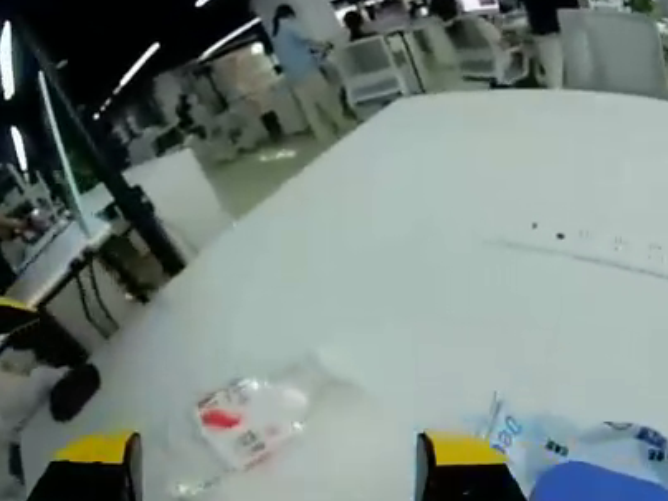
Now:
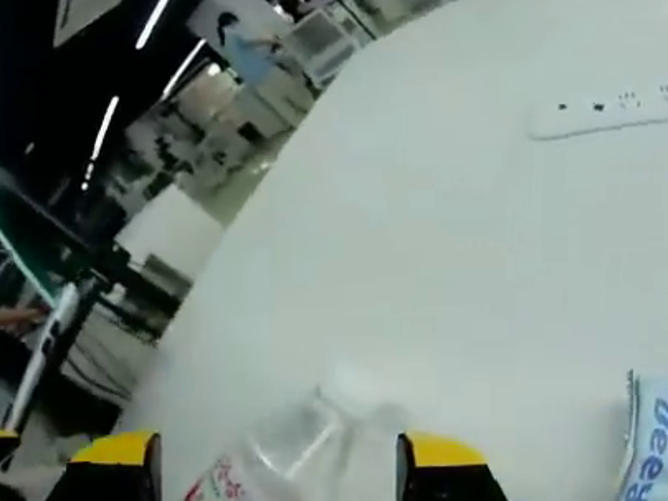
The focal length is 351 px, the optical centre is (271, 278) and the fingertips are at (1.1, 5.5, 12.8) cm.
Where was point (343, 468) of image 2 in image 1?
[308, 412]
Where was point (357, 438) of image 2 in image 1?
[325, 395]
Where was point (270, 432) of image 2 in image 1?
[256, 376]
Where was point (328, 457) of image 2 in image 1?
[304, 400]
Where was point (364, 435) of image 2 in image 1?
[330, 393]
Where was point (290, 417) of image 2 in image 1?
[271, 369]
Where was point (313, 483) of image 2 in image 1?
[290, 415]
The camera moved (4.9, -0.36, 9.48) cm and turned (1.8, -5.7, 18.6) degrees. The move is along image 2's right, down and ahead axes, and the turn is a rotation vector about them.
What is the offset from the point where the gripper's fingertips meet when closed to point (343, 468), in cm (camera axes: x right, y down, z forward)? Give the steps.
Same point in image 1: (308, 412)
Lens distortion: too large to triangulate
Estimated depth ~ 14.9 cm
Right of the camera ~ 3.5 cm
Down from the camera ~ 9.2 cm
Offset = (right, down, depth) - fingertips = (3.5, 9.2, 14.9) - (1.1, 5.5, 12.8) = (2.4, 3.7, 2.1) cm
If I closed now, would that point be between the fingertips? no
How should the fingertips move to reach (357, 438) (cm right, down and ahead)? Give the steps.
Same point in image 1: (325, 395)
Lens distortion: too large to triangulate
Estimated depth ~ 17.1 cm
Right of the camera ~ 4.7 cm
Down from the camera ~ 8.7 cm
Offset = (right, down, depth) - fingertips = (4.7, 8.7, 17.1) - (1.1, 5.5, 12.8) = (3.6, 3.2, 4.3) cm
If I closed now, would that point be between the fingertips? no
